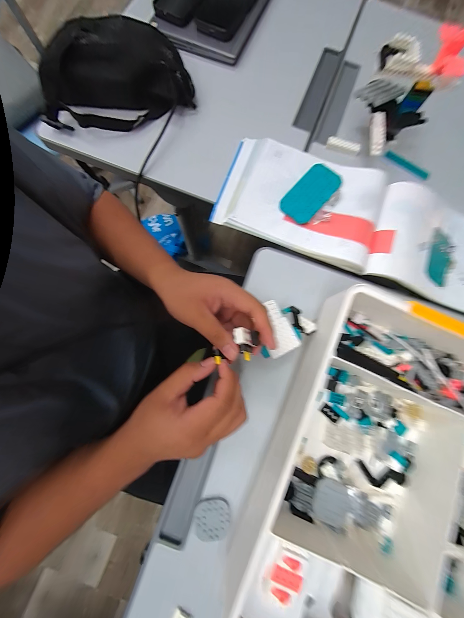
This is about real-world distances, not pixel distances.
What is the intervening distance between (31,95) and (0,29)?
0.612 feet

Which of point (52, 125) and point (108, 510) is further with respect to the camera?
point (108, 510)

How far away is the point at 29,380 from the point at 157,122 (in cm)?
49.4

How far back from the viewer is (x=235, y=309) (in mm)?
255

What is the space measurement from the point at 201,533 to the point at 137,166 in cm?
64.2

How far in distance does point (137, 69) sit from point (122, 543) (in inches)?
54.70

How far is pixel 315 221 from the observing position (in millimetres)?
378

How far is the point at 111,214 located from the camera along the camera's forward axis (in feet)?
0.985

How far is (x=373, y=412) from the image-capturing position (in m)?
0.321

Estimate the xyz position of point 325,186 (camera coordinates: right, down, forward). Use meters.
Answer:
(0.169, -0.221, 0.384)

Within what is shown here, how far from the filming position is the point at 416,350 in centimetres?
32.6

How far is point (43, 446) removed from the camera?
24.0 centimetres

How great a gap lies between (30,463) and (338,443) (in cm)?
37.6

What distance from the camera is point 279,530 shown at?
0.237 metres

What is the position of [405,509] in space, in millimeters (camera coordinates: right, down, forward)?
(239, 276, 294)

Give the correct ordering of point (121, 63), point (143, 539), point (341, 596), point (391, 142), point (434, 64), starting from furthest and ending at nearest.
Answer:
point (143, 539)
point (391, 142)
point (121, 63)
point (434, 64)
point (341, 596)

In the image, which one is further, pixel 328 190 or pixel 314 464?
pixel 328 190

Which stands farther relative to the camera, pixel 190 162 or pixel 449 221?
pixel 190 162

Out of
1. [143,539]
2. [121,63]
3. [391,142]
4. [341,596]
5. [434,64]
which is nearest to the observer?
[341,596]

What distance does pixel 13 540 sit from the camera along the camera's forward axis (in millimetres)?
221

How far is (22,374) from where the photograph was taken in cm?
19.8

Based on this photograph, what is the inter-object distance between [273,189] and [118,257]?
0.291 meters

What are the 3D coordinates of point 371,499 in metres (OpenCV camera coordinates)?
(0.197, 0.269, 0.301)
